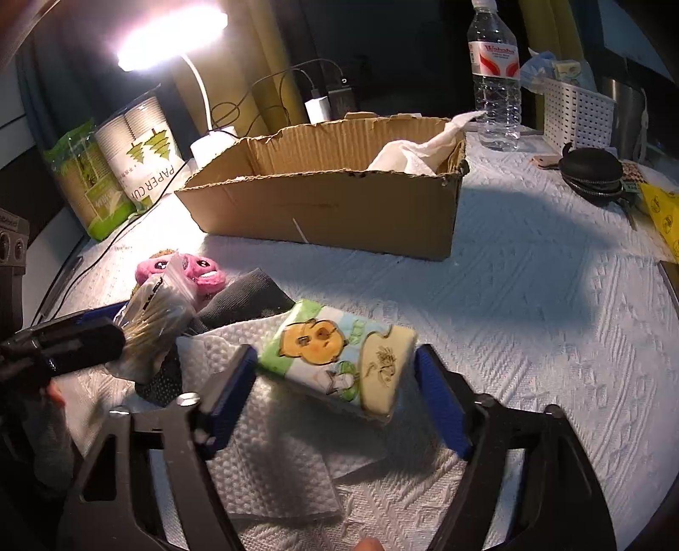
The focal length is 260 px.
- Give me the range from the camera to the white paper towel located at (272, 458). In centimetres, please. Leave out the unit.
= 9
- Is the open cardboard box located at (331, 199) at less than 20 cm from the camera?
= Yes.
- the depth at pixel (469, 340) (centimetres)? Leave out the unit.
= 13
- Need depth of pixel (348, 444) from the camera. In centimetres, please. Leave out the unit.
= 10
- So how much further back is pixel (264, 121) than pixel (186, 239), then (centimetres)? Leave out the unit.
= 31
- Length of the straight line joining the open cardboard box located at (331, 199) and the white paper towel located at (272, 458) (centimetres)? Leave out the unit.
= 15
